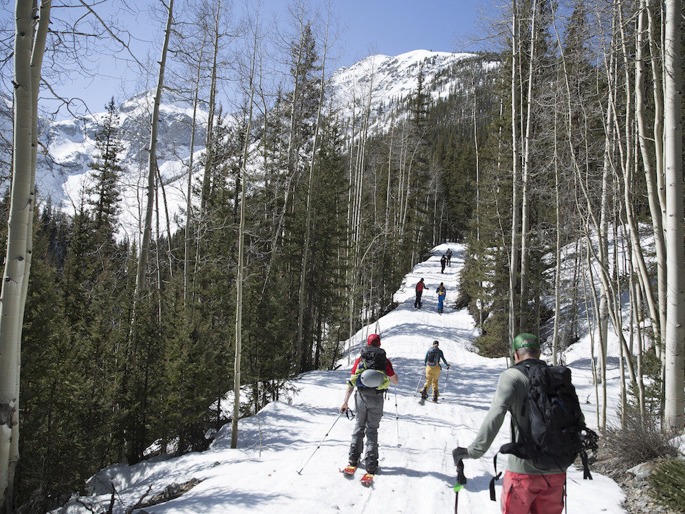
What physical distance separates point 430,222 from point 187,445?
143ft

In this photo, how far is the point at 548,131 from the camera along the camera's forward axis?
36.4 ft

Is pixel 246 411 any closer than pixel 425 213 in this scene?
Yes

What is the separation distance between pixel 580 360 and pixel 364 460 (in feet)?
48.2

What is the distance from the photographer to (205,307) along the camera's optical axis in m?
11.3

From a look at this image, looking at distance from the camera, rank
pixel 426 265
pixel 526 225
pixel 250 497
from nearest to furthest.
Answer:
pixel 250 497
pixel 526 225
pixel 426 265

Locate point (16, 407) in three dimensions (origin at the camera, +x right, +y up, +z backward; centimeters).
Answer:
(-315, -147, -404)

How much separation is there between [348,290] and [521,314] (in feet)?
33.5

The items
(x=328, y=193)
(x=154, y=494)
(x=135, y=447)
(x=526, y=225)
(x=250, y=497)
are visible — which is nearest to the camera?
(x=250, y=497)

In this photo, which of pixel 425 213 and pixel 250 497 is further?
pixel 425 213

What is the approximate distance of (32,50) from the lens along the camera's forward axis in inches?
166

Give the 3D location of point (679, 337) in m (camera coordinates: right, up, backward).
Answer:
(4.66, -1.11, -5.12)

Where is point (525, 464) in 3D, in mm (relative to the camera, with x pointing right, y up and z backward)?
(1411, -1598, -2922)

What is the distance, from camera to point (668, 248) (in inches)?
208

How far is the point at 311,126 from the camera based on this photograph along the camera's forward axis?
60.2 feet

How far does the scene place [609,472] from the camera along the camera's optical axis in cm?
543

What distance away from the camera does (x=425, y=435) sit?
7.43m

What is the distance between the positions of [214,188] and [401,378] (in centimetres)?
1207

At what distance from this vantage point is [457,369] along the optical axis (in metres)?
15.2

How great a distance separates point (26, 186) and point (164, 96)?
700 centimetres

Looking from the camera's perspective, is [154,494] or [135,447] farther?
[135,447]

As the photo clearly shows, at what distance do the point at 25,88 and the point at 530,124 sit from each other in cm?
1175

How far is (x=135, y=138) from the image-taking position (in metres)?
10.1
